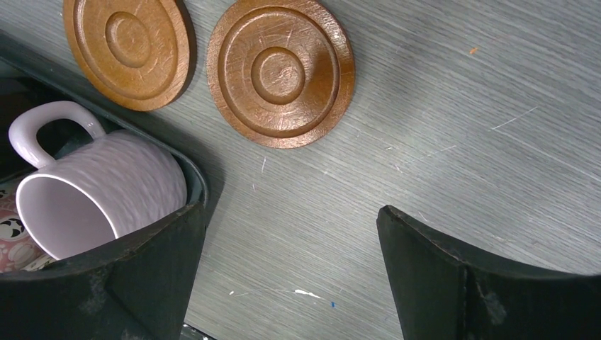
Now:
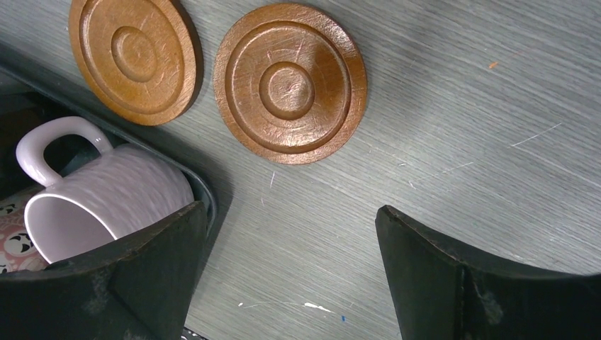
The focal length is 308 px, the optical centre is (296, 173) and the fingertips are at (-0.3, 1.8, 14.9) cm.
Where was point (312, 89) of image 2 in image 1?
[302, 75]
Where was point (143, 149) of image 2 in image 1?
[136, 133]
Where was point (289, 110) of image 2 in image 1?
[280, 95]
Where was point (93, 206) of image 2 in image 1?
[86, 186]
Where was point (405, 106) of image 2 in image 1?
[391, 91]
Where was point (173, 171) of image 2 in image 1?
[166, 157]
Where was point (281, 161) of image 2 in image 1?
[271, 145]
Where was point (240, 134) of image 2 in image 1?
[232, 119]
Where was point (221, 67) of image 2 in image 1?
[214, 52]
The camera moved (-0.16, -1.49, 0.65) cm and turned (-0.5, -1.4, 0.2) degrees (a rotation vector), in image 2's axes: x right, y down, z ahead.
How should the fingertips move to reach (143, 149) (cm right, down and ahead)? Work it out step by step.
Same point in image 1: (136, 133)
Lens distortion: small
Without the rotation = (136, 133) rotated by (0.5, 1.4, -0.2) degrees = (145, 131)
Parallax in y = 131 - 149 = -18 px
Pixels from centre = 131 - 173 = -42 px
Depth = (focal length * move down - pixels from centre * move ahead) / parallax = (308 * (-1.49) - (-42) * 0.65) / (-18) = (-458.92 - (-27.3)) / (-18) = -431.62 / (-18) = 24.0 cm
Right of the camera ~ -12.1 cm
Down from the camera ~ -1.9 cm
From the fingertips = (right, down, depth) - fingertips = (-12.1, -1.9, 24.0) - (-0.3, 1.8, 14.9) = (-11.8, -3.7, 9.1) cm
Between the fingers? no
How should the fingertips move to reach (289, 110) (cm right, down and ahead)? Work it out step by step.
Same point in image 1: (280, 95)
Lens distortion: small
Without the rotation = (280, 95) rotated by (0.5, 1.4, -0.2) degrees = (287, 92)
Parallax in y = 92 - 110 = -18 px
Pixels from centre = 92 - 173 = -81 px
Depth = (focal length * move down - pixels from centre * move ahead) / parallax = (308 * (-1.49) - (-81) * 0.65) / (-18) = (-458.92 - (-52.65)) / (-18) = -406.27 / (-18) = 22.6 cm
Right of the camera = (x - centre x) * depth / focal length = (289 - 296) * 22.6 / 308 = -0.5 cm
Down from the camera = (y - centre y) * depth / focal length = (110 - 173) * 22.6 / 308 = -4.6 cm
From the fingertips = (right, down, depth) - fingertips = (-0.5, -4.6, 22.6) - (-0.3, 1.8, 14.9) = (-0.2, -6.4, 7.7) cm
Between the fingers? no
